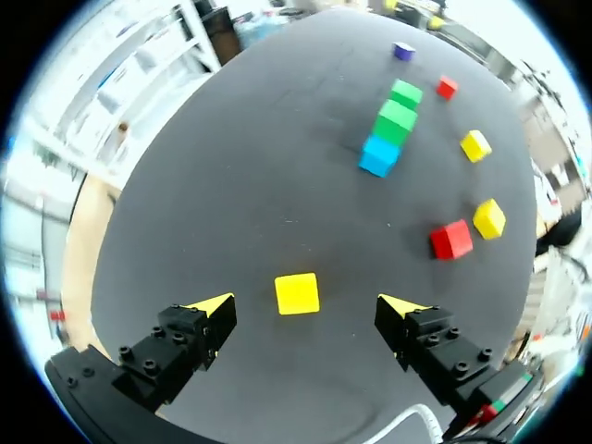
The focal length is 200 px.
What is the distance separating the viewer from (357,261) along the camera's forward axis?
0.175m

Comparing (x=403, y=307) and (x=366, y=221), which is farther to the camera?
(x=366, y=221)

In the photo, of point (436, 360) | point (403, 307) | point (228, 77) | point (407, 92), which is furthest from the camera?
point (228, 77)

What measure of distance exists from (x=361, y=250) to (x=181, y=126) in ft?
1.015

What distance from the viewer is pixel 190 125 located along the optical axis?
229 mm

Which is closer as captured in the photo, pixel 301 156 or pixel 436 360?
pixel 436 360

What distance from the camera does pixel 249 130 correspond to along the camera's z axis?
215 millimetres

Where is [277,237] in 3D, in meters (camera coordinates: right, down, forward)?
(-0.026, 0.010, 0.185)

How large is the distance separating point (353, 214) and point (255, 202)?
9.9 centimetres

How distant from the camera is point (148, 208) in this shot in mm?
206

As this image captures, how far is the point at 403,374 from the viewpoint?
0.143 m

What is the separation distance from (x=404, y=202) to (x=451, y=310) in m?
0.134

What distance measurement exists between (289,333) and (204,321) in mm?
116

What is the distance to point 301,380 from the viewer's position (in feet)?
0.497

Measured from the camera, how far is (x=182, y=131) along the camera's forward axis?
228 mm

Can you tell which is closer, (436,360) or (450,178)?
(436,360)

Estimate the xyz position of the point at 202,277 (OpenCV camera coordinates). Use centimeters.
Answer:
(-10.9, 5.5, 18.1)

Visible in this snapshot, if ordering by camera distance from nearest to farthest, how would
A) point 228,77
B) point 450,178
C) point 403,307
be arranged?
point 403,307, point 450,178, point 228,77

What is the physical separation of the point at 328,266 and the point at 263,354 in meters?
0.112

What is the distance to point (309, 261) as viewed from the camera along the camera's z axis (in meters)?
0.178

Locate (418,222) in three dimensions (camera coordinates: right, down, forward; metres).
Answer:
(0.117, -0.004, 0.177)

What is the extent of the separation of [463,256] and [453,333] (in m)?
0.164

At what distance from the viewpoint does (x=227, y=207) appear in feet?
0.641
